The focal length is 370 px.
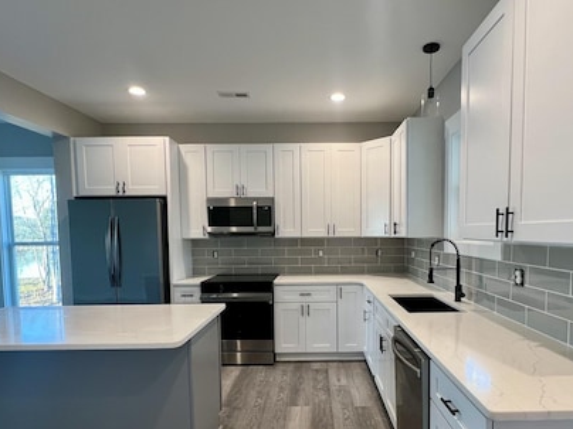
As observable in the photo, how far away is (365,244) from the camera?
4372 mm

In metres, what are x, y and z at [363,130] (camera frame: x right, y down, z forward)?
(0.94, -0.96, 4.47)

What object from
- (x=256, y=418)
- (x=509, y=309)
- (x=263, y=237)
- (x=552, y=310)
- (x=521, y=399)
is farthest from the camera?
(x=263, y=237)

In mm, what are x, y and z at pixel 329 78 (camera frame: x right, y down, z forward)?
(383, -1106, 3225)

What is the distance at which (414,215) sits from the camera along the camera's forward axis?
10.2ft

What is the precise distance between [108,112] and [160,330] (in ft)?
10.3

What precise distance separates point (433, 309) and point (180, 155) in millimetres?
3126

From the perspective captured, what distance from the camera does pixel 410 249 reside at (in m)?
4.11

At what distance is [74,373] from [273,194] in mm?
2639

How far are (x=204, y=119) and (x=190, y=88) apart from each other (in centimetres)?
96

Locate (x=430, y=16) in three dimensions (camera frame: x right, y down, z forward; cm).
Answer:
(87, -116, 230)

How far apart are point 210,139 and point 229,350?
8.03 feet

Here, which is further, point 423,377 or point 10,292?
point 10,292

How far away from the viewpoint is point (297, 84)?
3365mm

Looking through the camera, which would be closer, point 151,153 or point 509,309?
point 509,309

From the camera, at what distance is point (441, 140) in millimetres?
3130

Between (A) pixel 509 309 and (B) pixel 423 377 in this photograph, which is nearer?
(B) pixel 423 377

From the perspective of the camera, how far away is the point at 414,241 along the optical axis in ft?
13.0

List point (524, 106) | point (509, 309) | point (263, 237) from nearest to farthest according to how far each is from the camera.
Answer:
point (524, 106), point (509, 309), point (263, 237)

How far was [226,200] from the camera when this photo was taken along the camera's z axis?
13.8 ft

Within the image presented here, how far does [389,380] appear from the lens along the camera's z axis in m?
2.39

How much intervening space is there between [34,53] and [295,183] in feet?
7.82

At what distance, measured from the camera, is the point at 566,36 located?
1.10m
